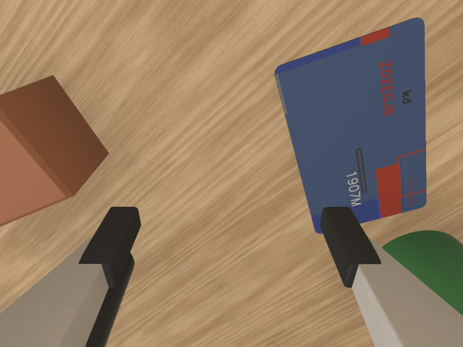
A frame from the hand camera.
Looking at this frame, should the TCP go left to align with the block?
yes

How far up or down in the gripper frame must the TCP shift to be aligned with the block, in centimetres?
up 1.9 centimetres

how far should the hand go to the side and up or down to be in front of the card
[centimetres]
right 5.3 centimetres, up 1.6 centimetres

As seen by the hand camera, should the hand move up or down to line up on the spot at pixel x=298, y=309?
down

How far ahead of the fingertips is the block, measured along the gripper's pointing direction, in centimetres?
0.9 centimetres

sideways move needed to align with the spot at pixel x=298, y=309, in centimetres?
right 4.2 centimetres

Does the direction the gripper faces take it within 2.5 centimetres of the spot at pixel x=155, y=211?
no

